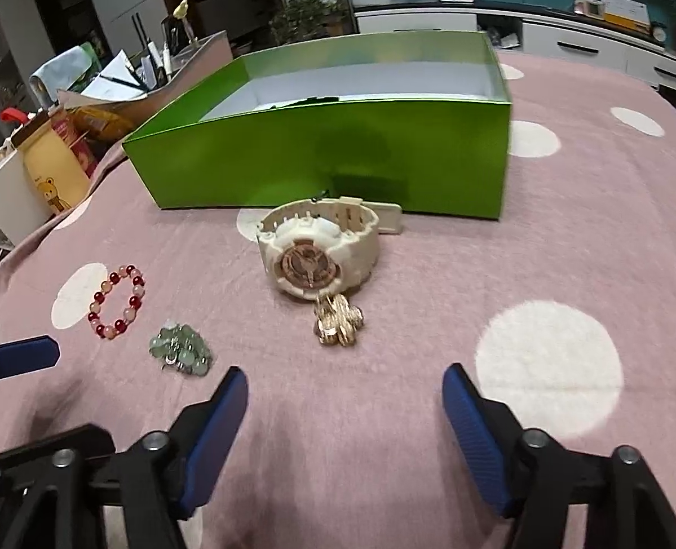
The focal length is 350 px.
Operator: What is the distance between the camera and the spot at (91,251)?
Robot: about 26.9 centimetres
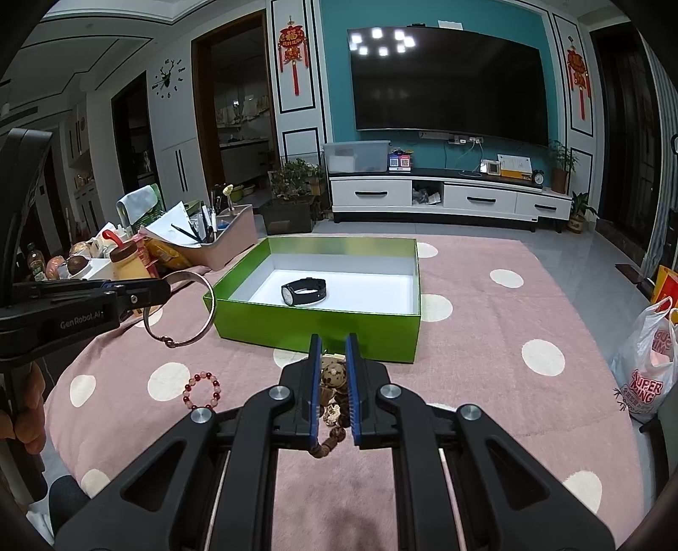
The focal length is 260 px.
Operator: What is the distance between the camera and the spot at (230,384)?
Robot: about 27.9 centimetres
